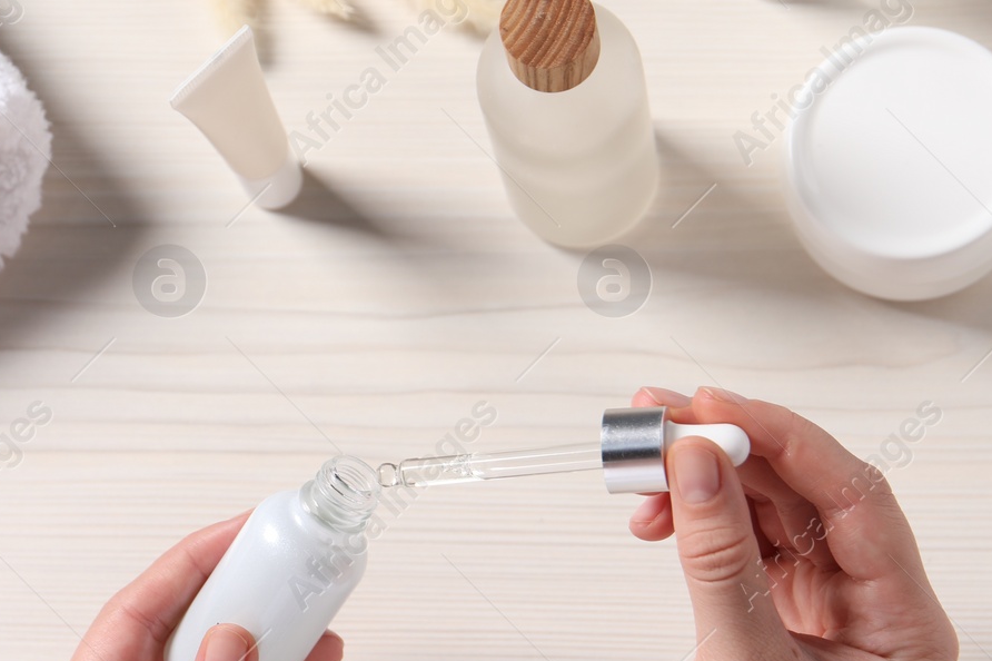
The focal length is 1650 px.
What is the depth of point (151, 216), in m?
0.55
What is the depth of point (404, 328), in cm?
53.4
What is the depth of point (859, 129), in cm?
49.9
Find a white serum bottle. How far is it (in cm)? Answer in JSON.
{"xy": [567, 116], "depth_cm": 47.5}
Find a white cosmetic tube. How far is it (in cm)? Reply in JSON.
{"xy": [241, 121], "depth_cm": 50.0}
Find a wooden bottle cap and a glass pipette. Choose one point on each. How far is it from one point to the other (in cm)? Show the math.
Wooden bottle cap: at (549, 35), depth ≈ 44.6 cm
Glass pipette: at (606, 456), depth ≈ 43.0 cm
Offset in the image plane ≈ 11.5 cm
Depth offset = 44.6 − 43.0 = 1.6 cm
Distance = √(offset in the image plane² + depth offset²) = √(11.5² + 1.6²) = 11.6 cm
